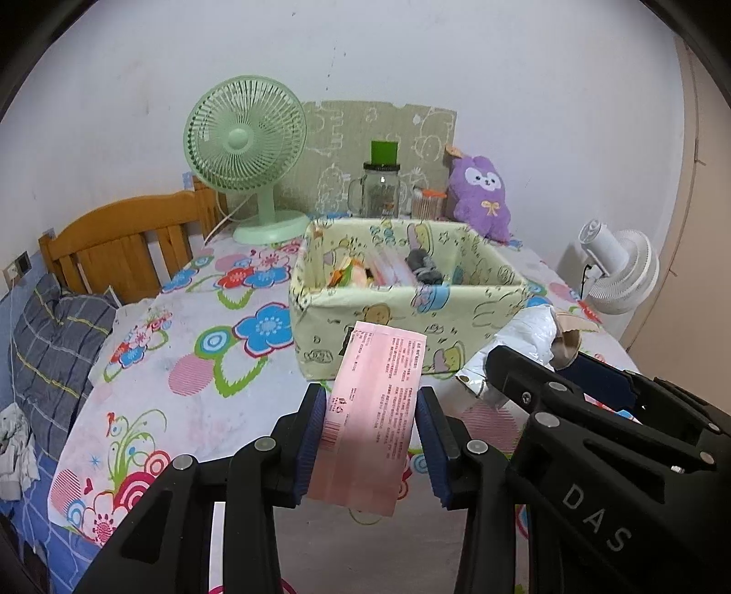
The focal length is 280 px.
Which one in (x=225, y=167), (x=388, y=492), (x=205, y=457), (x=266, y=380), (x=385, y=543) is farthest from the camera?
(x=225, y=167)

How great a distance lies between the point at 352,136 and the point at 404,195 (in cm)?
19.3

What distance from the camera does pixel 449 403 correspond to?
0.763 feet

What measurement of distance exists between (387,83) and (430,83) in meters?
0.100

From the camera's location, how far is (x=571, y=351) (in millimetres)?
113

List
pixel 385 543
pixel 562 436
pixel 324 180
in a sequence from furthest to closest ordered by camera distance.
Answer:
pixel 324 180 → pixel 385 543 → pixel 562 436

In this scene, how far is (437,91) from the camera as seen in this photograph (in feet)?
1.553

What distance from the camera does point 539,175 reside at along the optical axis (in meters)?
0.594

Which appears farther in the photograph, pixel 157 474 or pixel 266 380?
pixel 266 380

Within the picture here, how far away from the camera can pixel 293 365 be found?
0.868 feet

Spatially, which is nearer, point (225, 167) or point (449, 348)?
point (449, 348)

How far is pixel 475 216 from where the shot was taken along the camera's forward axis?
529 millimetres

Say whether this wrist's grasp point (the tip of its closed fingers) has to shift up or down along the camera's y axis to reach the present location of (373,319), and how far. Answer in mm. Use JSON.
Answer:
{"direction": "up", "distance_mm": 35}

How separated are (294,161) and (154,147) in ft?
1.555

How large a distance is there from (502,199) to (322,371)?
1.798 feet

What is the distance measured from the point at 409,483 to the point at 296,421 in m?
0.130

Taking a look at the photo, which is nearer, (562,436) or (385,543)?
(562,436)

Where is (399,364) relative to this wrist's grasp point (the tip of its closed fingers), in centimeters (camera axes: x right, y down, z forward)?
(1.5, -1.3, 0.1)

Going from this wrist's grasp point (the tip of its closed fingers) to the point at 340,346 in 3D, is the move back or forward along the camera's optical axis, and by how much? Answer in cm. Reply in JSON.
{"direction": "forward", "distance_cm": 8.2}

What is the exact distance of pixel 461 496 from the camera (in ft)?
0.202

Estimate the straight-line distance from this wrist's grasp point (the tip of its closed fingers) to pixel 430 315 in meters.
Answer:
0.097

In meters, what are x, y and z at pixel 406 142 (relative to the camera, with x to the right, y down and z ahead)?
(0.088, -0.410, 0.555)

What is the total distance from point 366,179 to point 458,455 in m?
0.522

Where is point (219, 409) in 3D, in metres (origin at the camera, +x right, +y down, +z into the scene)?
(-0.132, 0.080, 0.216)

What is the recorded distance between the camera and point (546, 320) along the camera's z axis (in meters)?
0.113

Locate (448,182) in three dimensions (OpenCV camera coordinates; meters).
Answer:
(0.195, -0.333, 0.606)

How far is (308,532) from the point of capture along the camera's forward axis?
0.143 meters
